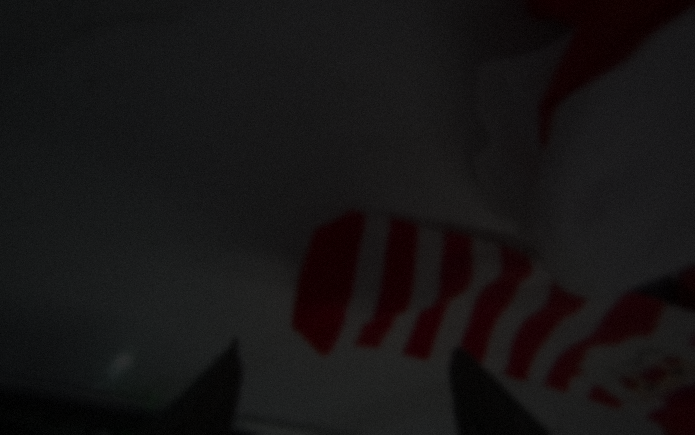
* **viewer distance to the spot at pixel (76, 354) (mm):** 155
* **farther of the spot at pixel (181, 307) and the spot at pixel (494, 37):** spot at pixel (181, 307)
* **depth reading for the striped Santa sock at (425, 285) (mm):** 133
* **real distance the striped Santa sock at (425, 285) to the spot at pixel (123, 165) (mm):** 164
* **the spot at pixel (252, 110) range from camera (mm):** 128
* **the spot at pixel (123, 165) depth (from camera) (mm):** 132
